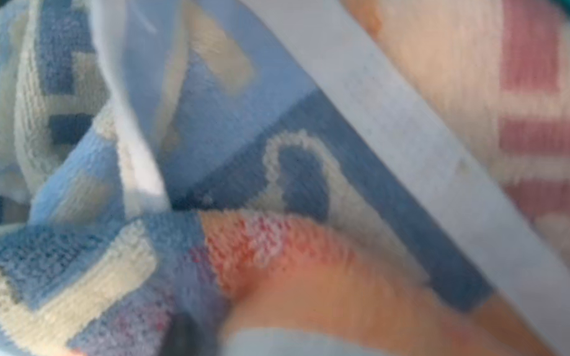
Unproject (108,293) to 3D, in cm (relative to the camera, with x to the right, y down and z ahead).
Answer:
(-4.0, 2.4, 9.4)

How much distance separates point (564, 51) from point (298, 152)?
62 millimetres

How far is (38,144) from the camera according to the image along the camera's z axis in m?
0.107

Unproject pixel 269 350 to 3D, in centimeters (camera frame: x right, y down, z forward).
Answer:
(-0.4, 2.7, 7.9)

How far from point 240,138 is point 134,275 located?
37 millimetres

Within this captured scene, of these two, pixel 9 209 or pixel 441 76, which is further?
pixel 9 209

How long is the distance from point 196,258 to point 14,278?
0.149 feet

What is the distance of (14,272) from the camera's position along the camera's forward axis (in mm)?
94

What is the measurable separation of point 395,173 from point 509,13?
4.2 centimetres

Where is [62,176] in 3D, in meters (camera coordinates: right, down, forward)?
(-0.056, 0.000, 0.099)

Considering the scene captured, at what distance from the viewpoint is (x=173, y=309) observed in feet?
0.306

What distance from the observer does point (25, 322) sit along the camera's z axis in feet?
0.312

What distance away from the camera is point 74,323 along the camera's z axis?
0.096 m

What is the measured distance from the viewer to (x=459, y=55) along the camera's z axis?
102 millimetres

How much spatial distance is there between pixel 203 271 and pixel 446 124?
64mm

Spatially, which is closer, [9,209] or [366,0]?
[366,0]

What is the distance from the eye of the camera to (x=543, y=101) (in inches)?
4.12

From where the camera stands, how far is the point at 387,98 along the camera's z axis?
0.099m

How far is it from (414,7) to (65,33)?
0.294 ft

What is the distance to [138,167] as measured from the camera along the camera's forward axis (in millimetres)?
92
